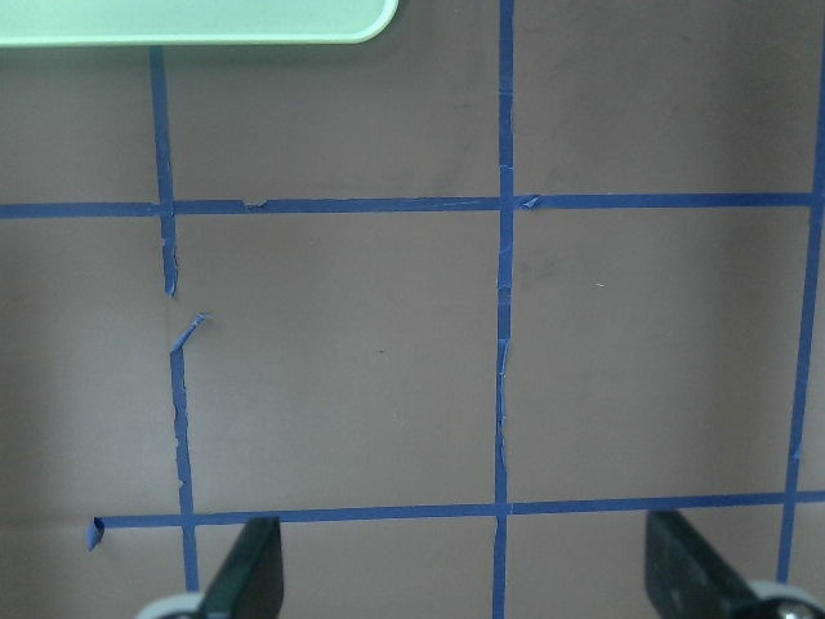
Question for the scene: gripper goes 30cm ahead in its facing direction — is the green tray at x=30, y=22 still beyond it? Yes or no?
No.
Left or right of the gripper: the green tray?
It's left for the green tray.
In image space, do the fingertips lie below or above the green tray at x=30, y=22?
In the image, the fingertips are below the green tray at x=30, y=22.
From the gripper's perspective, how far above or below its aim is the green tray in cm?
That's 22.6cm up, gripper frame.
